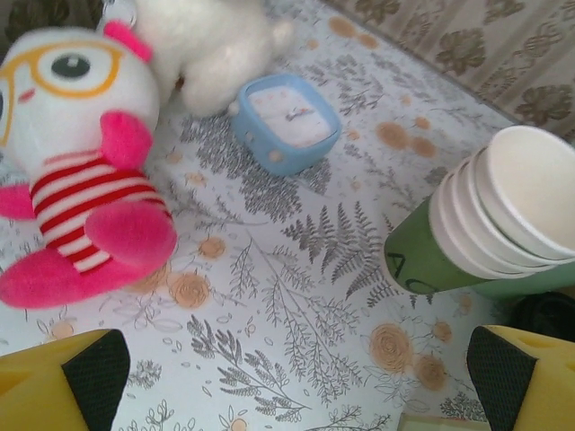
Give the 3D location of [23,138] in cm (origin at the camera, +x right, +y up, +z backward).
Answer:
(-16.8, 4.9, -21.8)

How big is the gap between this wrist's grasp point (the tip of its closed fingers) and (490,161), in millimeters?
167

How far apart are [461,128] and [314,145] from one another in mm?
251

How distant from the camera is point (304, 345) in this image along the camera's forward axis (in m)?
0.281

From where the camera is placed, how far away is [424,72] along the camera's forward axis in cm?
48.6

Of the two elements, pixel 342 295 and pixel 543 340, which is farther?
pixel 342 295

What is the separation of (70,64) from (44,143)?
0.179 feet

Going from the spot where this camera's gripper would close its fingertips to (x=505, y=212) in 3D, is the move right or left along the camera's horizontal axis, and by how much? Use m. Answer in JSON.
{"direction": "right", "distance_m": 0.117}

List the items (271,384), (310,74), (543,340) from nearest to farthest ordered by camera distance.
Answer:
(543,340), (271,384), (310,74)

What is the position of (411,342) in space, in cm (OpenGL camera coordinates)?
(10.7, -11.2, -30.8)

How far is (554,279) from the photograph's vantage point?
29.5 cm

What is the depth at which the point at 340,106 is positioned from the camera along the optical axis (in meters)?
0.409

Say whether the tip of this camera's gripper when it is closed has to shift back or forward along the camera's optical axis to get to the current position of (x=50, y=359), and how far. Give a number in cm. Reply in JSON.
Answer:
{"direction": "back", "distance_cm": 2.0}

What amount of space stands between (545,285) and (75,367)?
359 millimetres

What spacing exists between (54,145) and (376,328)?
10.96 inches

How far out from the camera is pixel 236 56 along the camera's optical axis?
311 millimetres

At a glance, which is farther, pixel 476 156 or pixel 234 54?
pixel 234 54

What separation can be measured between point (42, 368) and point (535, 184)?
28.5cm

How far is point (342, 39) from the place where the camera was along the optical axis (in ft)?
1.533

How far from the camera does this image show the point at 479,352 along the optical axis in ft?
0.294

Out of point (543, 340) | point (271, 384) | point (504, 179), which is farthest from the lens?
point (271, 384)

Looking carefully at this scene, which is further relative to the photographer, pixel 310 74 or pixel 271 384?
pixel 310 74

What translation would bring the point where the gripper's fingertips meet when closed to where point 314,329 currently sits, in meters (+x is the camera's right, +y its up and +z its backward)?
(0.018, -0.059, -0.196)

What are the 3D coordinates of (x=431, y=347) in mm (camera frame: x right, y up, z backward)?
(126, -118, -311)

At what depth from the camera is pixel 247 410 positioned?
0.821 feet

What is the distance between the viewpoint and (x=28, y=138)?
217 mm

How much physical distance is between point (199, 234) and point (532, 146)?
254 millimetres
